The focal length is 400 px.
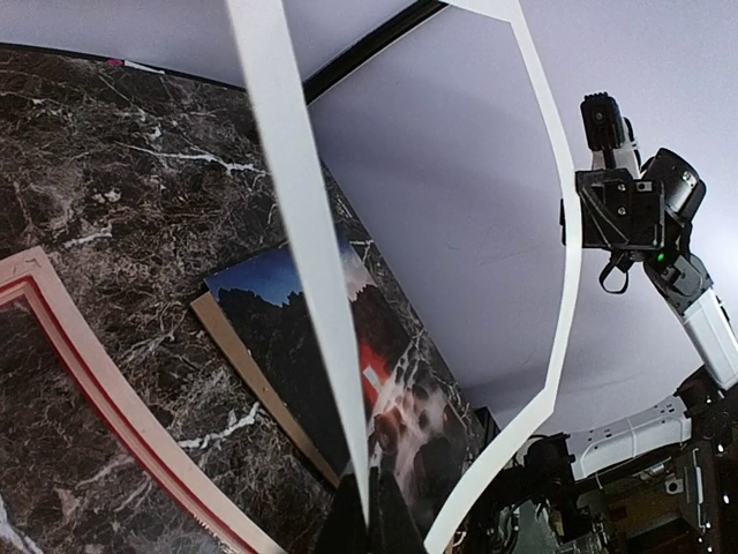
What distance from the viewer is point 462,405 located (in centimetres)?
65.7

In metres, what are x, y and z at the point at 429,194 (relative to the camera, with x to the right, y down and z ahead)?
(0.127, -0.151, 0.696)

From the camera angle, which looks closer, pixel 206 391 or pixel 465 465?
pixel 206 391

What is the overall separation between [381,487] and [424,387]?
487 millimetres

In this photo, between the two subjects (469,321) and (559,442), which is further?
(469,321)

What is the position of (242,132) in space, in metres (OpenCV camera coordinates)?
(-0.153, -0.192, 0.482)

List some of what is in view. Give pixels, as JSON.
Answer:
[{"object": "mat", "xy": [300, 196]}]

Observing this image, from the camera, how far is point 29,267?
167 mm

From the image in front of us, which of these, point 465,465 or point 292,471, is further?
point 465,465

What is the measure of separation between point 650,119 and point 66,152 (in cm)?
81.3

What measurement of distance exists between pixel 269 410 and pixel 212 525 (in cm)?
10.8

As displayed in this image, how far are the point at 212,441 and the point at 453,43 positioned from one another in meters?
0.71

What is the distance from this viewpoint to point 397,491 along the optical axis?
80mm

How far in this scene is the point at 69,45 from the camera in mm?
279

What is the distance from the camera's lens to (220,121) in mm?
447

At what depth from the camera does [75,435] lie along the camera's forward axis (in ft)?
0.54

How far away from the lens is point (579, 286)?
0.64 m

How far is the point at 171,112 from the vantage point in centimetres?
37.1
